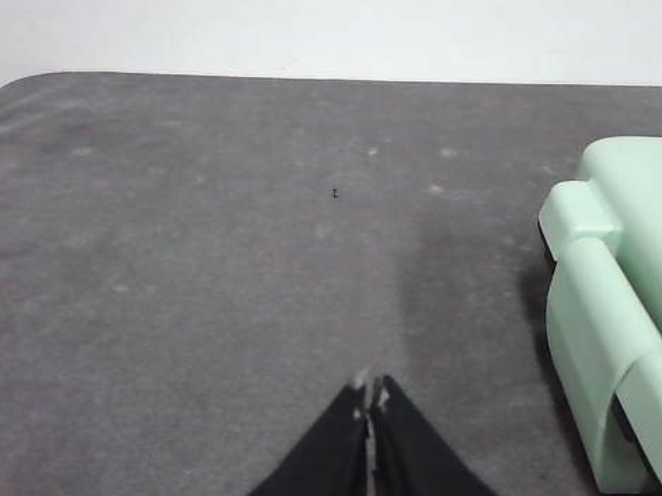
depth offset the grey matte tabletop at (166, 273) relative to pixel (516, 373) (mm): 74
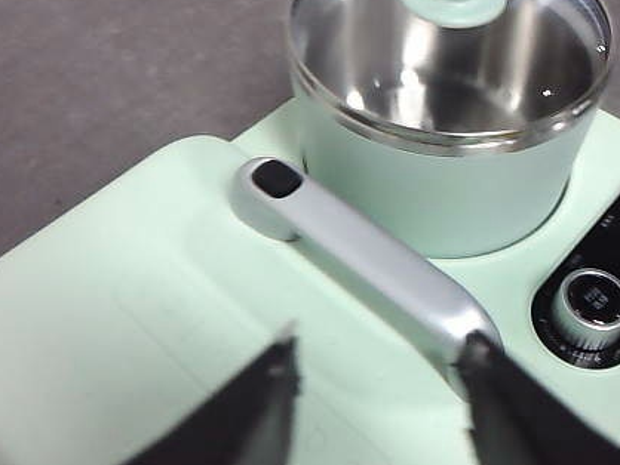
depth offset pixel (28, 142) relative to pixel (396, 419) (mm): 225
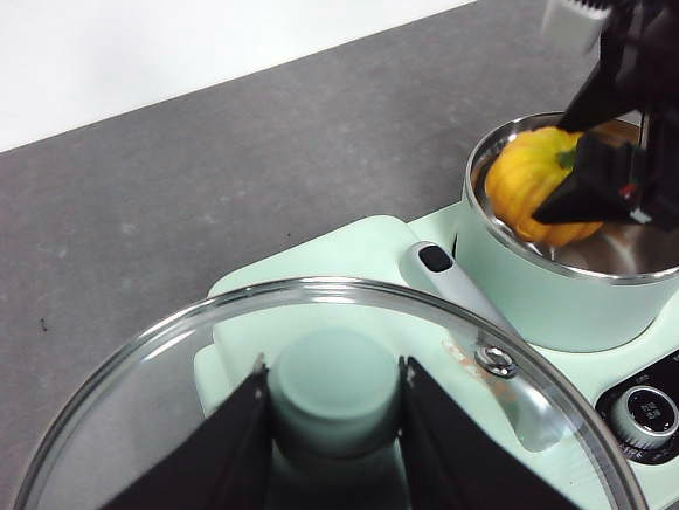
depth offset pixel (567, 81) relative to pixel (587, 16) (mm): 389
